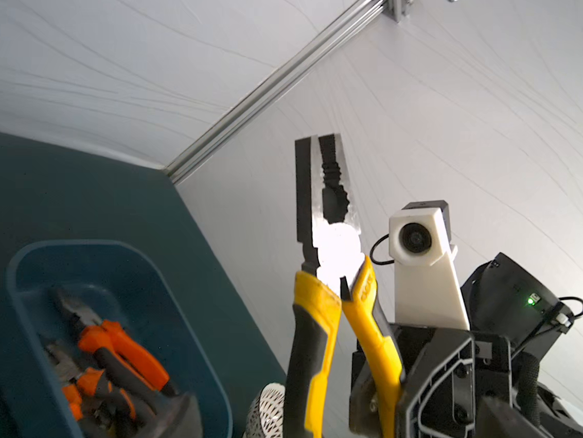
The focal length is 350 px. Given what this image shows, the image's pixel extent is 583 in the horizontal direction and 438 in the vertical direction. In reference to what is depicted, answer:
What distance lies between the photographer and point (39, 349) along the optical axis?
283mm

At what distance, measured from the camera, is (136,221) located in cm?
58.4

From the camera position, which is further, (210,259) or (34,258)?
(210,259)

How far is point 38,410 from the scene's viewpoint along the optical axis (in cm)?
28.3

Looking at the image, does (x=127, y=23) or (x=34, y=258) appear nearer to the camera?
(x=34, y=258)

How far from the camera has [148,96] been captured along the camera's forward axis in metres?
0.588

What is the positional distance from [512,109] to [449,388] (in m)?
0.598

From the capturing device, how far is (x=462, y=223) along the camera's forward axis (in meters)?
0.613

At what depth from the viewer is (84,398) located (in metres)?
0.331

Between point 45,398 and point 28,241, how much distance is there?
0.636 feet

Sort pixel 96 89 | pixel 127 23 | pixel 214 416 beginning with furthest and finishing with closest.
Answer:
pixel 96 89 → pixel 127 23 → pixel 214 416

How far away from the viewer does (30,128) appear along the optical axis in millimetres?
514

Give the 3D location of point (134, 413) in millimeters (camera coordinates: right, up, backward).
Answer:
(-136, -162, -329)

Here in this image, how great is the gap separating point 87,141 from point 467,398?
61.7 centimetres

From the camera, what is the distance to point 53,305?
38.3cm

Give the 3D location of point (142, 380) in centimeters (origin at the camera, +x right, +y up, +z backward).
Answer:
(-14.0, -14.6, -35.7)

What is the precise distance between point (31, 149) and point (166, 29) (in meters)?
0.228
